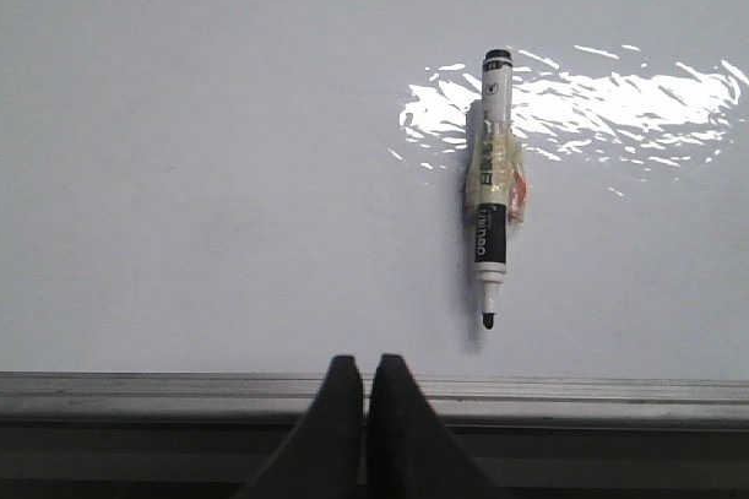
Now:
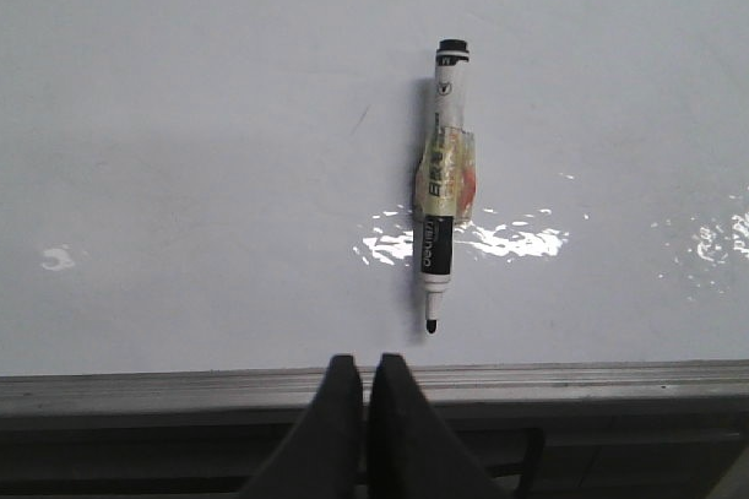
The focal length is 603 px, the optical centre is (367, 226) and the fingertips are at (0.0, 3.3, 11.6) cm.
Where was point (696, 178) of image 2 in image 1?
out of view
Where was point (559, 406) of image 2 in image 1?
[637, 428]
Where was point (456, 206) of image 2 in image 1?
[508, 198]
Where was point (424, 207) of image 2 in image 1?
[476, 199]
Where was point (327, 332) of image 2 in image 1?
[375, 335]
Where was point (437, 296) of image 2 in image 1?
[492, 286]
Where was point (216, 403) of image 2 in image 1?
[254, 407]
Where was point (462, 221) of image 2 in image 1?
[516, 218]
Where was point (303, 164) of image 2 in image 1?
[357, 170]
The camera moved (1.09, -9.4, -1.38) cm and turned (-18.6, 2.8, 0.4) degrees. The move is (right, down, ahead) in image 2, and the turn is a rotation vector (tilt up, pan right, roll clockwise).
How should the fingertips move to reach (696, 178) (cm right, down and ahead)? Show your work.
Match in image 1: out of view, so can't triangulate
Depth by eye ≈ 31.1 cm
Right of the camera ≈ 16.8 cm
Down from the camera ≈ -2.5 cm
From the fingertips = (right, down, depth) − fingertips = (16.8, -2.5, 31.1) − (0.0, 3.3, 11.6) = (16.8, -5.8, 19.5) cm
Is that point where the fingertips would close? no
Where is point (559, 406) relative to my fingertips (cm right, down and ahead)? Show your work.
Match in image 1: (637, 428)
Lens distortion: small
Corrected for the turn = (637, 428) rotated by (18.6, -2.8, -0.4) degrees = (590, 222)
Shift in y = 222 − 406 = -184 px
Pixels from centre = 222 − 226 = -4 px
Depth = (focal length × move down − pixels from centre × move ahead) / shift = (603 × (-9.4) − (-4) × (-1.38)) / (-184) = (-5668.2 − 5.52) / (-184) = -5673.72 / (-184) = 30.8 cm
Right of the camera = (x − centre x) × depth / focal length = (559 − 367) × 30.8 / 603 = 9.8 cm
Down from the camera = (y − centre y) × depth / focal length = (406 − 226) × 30.8 / 603 = 9.2 cm
From the fingertips = (right, down, depth) − fingertips = (9.8, 9.2, 30.8) − (0.0, 3.3, 11.6) = (9.8, 5.9, 19.2) cm
Is that point where the fingertips would close? no
